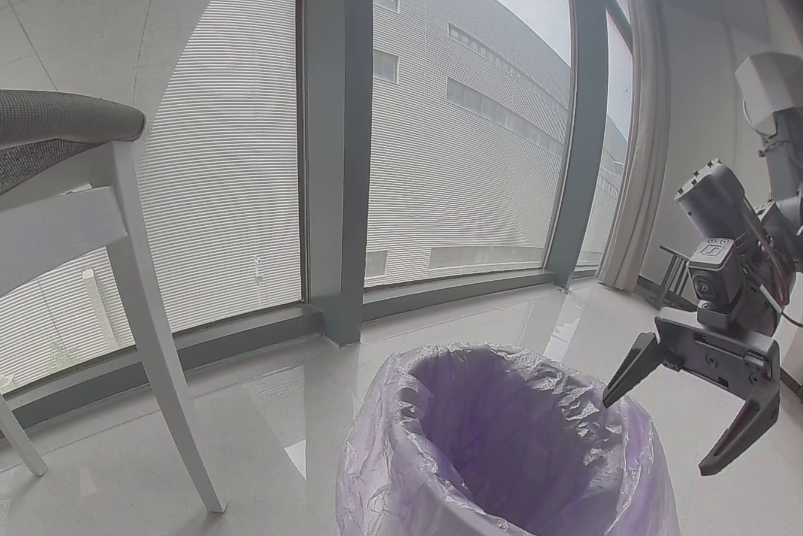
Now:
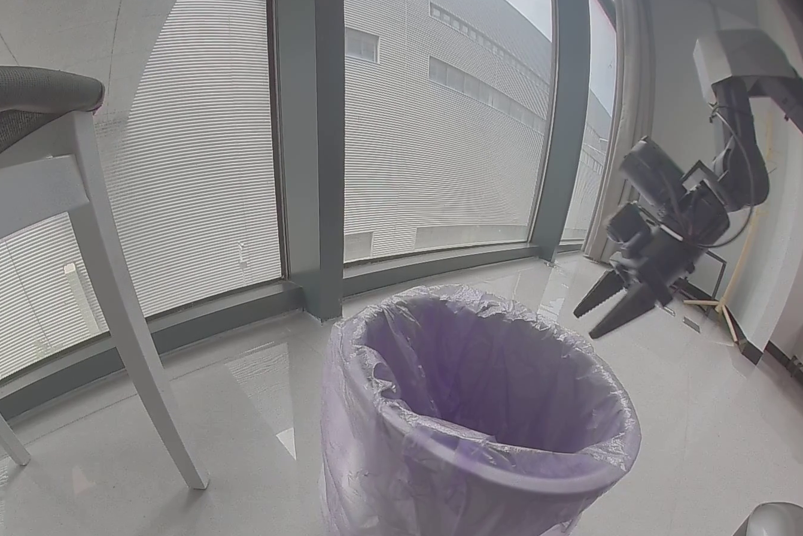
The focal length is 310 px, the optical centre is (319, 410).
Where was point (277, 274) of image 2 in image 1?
[297, 297]
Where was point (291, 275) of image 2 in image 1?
[311, 299]
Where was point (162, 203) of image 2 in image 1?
[186, 222]
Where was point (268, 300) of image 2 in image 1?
[288, 324]
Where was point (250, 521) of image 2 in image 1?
out of view
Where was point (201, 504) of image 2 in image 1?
[218, 527]
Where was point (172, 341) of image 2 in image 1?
[193, 360]
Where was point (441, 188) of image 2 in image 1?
[460, 214]
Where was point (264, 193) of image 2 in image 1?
[286, 214]
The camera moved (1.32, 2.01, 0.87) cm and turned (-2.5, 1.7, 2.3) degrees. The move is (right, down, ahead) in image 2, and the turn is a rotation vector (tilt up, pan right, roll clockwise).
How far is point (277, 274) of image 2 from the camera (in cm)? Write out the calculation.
In image 1: (297, 297)
Lens distortion: small
With the camera's turn undone = (297, 297) rotated by (2.5, -1.7, -2.3) degrees = (282, 282)
Parallax in y = 282 - 274 = 8 px, too small to triangulate
Estimated depth ≈ 75.1 cm
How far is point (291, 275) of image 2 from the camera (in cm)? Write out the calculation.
In image 1: (311, 299)
Lens distortion: small
With the camera's turn undone = (311, 299) rotated by (2.5, -1.7, -2.3) degrees = (297, 284)
Parallax in y = 284 - 275 = 9 px, too small to triangulate
Estimated depth ≈ 73.5 cm
